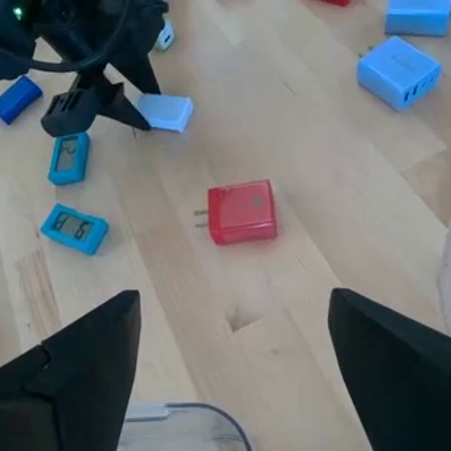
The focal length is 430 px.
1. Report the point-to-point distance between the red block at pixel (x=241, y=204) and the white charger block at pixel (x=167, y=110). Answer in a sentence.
The estimated distance from the white charger block at pixel (x=167, y=110) to the red block at pixel (x=241, y=204) is 15.2 cm.
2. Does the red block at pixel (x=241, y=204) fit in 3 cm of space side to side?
nope
